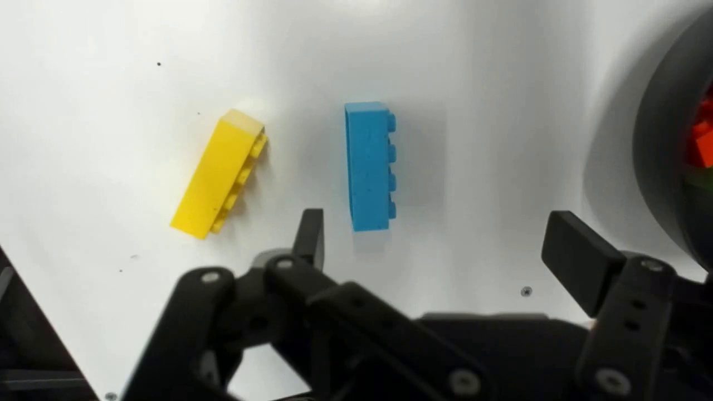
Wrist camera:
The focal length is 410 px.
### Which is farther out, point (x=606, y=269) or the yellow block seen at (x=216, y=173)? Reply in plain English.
Between point (x=606, y=269) and the yellow block seen at (x=216, y=173), the greater distance from the camera belongs to the yellow block seen at (x=216, y=173).

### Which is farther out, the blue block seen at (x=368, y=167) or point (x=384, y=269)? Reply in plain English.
Between the blue block seen at (x=368, y=167) and point (x=384, y=269), the greater distance from the camera belongs to point (x=384, y=269).

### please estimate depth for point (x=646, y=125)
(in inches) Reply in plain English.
Point (x=646, y=125) lies at roughly 7.9 inches from the camera.

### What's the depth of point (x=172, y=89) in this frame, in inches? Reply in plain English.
In this image, the depth of point (x=172, y=89) is roughly 8.5 inches.

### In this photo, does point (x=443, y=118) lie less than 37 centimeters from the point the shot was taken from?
yes

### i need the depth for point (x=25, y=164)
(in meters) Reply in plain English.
The distance between the lens and point (x=25, y=164) is 0.225 meters.

